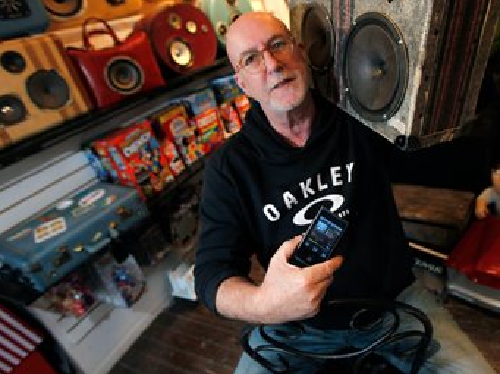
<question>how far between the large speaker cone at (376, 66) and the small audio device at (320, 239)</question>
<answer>13.6 inches</answer>
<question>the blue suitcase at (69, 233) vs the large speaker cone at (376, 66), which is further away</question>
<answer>the blue suitcase</answer>
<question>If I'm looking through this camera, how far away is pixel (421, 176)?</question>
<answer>70.7 inches</answer>
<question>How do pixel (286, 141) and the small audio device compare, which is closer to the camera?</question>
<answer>the small audio device</answer>
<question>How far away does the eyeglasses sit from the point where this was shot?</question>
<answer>37.8 inches</answer>
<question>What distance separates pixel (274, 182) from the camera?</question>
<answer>39.6 inches</answer>
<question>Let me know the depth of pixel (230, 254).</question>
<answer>37.7 inches</answer>
